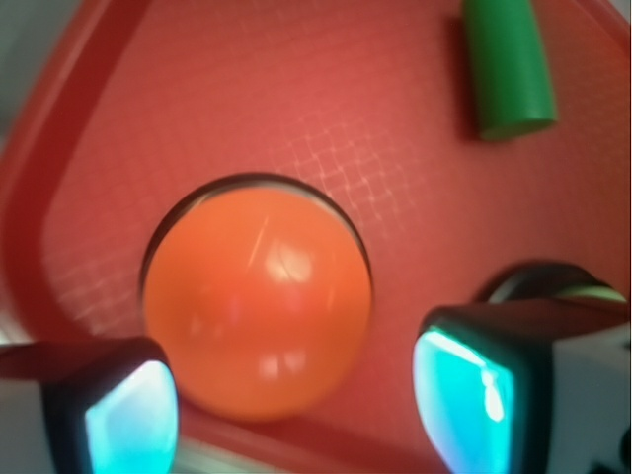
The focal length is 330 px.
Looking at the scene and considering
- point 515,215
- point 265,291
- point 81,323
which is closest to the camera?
point 265,291

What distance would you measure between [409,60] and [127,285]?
0.501ft

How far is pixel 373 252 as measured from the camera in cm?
13.8

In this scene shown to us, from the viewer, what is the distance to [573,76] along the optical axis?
0.503 feet

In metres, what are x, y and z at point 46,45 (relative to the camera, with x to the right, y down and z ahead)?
(-0.107, -0.082, 0.124)

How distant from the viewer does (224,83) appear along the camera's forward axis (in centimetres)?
13.1

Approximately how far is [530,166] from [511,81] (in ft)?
0.153

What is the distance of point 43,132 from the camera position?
4.35 inches

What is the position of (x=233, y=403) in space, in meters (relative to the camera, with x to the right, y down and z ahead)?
(-0.020, 0.048, 0.096)

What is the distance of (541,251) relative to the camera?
0.149 metres

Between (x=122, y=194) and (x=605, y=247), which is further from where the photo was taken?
(x=605, y=247)

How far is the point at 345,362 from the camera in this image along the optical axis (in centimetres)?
9.9

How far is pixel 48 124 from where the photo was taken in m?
0.111

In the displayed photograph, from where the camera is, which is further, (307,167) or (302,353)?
(307,167)

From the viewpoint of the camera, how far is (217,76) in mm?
130

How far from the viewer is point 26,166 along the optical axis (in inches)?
4.29

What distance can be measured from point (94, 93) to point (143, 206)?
0.161ft

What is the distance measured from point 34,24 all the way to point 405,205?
17.9cm

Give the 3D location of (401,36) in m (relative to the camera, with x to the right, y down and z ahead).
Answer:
(0.045, -0.092, 0.140)

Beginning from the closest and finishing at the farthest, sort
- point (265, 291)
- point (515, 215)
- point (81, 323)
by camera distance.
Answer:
point (265, 291), point (81, 323), point (515, 215)

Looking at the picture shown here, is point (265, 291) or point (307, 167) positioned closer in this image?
point (265, 291)

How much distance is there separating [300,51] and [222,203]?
0.274 ft
